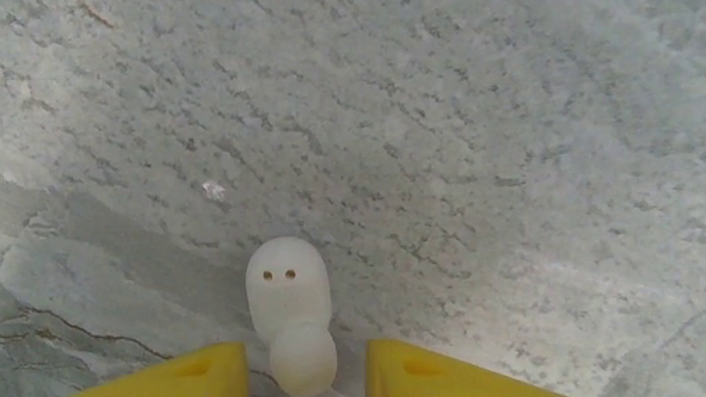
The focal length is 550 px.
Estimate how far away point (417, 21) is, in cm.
9.1
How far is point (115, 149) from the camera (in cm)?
10.6
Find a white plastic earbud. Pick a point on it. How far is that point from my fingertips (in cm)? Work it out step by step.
Where the fingertips would meet: at (302, 369), depth ≈ 9.3 cm
White plastic earbud: at (289, 291), depth ≈ 9.5 cm
Forward = object depth − fingertip depth = 9.5 − 9.3 = 0.2 cm
Right of the fingertips ≈ -0.2 cm
Down from the fingertips ≈ -1.3 cm
Straight-line distance = √(forward² + right² + down²) = √(0.2² + (-0.2)² + (-1.3)²) = 1.3 cm
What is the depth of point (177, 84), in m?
0.100
